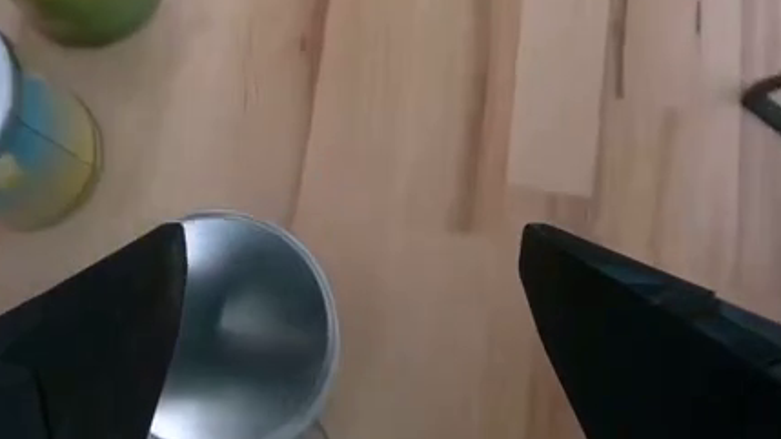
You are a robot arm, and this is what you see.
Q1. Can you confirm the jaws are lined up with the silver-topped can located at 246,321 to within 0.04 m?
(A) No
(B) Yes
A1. (A)

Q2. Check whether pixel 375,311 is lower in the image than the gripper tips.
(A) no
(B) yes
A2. (B)

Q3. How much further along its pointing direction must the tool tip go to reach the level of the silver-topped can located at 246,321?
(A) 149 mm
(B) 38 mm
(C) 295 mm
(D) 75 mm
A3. (B)

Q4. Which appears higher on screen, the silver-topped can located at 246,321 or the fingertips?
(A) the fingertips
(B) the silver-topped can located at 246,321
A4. (A)

